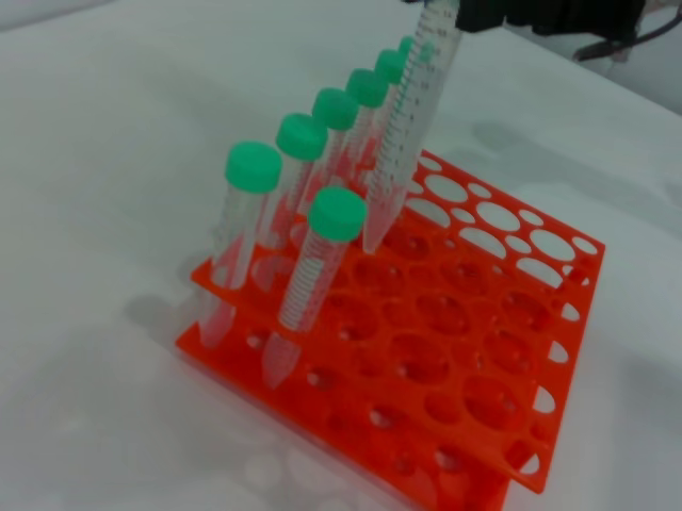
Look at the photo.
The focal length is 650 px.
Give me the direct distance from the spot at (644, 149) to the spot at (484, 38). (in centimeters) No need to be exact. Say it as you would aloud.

twenty-four centimetres

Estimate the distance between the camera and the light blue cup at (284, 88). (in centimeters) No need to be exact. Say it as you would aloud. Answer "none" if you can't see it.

none

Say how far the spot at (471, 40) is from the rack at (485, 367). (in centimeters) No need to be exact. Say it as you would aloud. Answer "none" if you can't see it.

fifty-nine centimetres

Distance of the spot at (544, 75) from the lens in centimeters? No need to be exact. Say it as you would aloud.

seventy-seven centimetres

